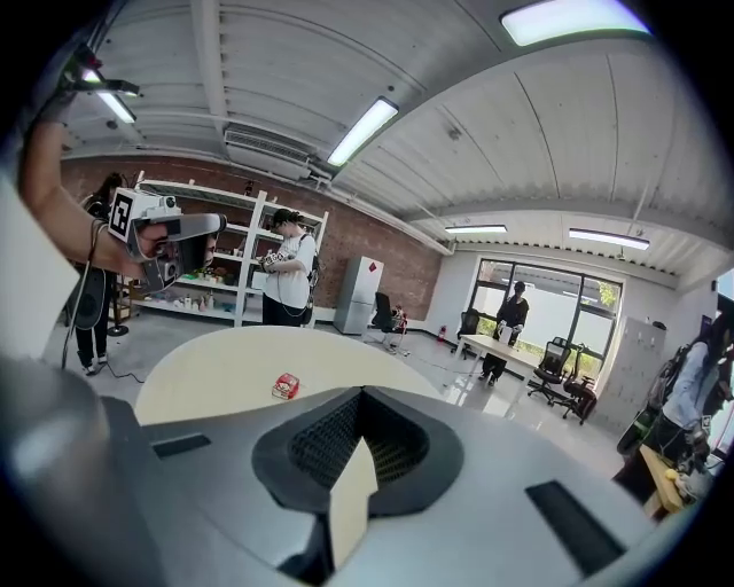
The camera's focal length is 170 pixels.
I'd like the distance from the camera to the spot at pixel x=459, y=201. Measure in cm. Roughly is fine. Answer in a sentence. The distance between the lens and the spot at pixel x=459, y=201 is 264 centimetres.
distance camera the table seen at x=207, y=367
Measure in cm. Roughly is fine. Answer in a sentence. The range from the camera to the table seen at x=207, y=367 is 42 centimetres.
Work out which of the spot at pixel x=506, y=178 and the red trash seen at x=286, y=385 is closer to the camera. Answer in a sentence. Between the spot at pixel x=506, y=178 and the red trash seen at x=286, y=385, the lens is nearest to the red trash seen at x=286, y=385.
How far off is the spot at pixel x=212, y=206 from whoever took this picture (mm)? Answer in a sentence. The spot at pixel x=212, y=206 sits 2175 millimetres from the camera.
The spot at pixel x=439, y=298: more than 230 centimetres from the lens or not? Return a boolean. True
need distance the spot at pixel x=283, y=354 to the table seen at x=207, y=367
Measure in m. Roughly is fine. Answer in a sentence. Between the spot at pixel x=283, y=354 and the table seen at x=207, y=367, the distance is 0.29 metres.
